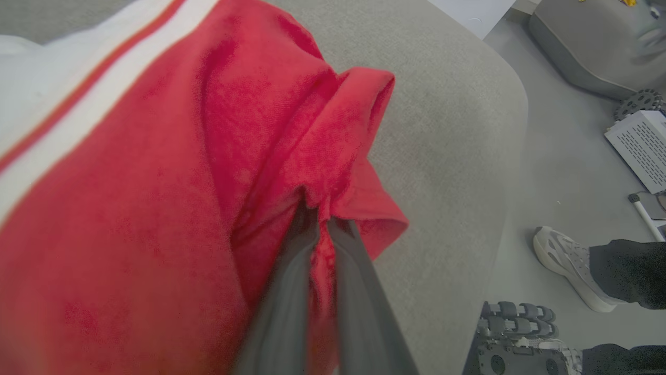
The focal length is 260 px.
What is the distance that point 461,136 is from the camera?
9.19 inches

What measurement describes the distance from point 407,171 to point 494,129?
13.5 centimetres

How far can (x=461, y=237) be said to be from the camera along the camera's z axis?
0.185m

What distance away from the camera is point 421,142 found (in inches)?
8.24

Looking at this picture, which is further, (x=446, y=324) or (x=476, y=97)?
(x=476, y=97)

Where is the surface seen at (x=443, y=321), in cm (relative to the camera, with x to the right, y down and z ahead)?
(6.5, 7.9, 15.4)

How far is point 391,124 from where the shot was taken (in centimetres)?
20.2

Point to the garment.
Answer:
[154,198]

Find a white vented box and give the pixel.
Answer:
(641, 146)

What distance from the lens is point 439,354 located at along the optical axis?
141mm

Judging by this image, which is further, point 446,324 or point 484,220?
point 484,220

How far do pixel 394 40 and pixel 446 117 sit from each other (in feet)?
0.326

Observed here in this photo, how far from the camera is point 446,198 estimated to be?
19.5 cm

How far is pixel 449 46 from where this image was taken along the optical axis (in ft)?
0.980

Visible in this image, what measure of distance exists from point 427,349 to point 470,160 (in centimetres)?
15.5

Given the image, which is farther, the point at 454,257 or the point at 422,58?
the point at 422,58

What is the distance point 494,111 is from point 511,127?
0.024 metres

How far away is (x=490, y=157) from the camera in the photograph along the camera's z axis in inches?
9.25

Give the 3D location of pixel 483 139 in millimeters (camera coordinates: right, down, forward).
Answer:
(144, -46, 243)
